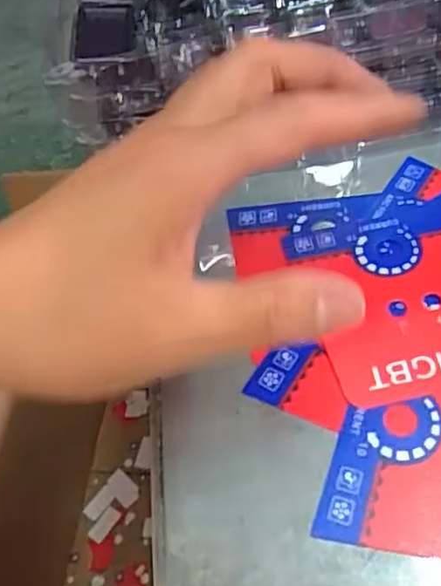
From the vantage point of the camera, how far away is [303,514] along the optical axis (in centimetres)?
23.3

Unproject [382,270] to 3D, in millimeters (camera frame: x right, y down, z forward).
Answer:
(69, -10, 279)

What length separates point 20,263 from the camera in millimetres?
197

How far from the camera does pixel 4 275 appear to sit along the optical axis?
19.9cm

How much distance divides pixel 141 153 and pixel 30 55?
1945 millimetres

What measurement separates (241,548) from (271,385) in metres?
0.06

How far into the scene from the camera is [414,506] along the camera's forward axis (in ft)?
0.75

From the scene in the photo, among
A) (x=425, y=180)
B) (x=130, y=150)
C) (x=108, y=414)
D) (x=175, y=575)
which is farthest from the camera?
(x=108, y=414)

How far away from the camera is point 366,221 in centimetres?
29.7

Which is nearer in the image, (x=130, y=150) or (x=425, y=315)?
(x=130, y=150)

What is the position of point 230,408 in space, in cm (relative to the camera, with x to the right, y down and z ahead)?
(0.4, 4.2, 26.0)

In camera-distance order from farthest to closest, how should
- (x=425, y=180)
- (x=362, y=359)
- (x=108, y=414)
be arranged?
(x=108, y=414)
(x=425, y=180)
(x=362, y=359)

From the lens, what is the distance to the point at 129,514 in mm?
1042

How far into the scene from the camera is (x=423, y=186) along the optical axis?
30.5 centimetres

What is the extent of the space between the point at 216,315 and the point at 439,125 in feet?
0.63

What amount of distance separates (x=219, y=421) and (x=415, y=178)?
14.6 cm

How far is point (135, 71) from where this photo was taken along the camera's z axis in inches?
11.31

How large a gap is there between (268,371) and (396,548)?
7.5 centimetres

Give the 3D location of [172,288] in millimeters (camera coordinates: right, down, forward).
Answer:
(-13, -2, 192)

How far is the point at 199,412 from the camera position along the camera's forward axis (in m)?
0.26

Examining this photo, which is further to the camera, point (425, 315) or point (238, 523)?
point (425, 315)
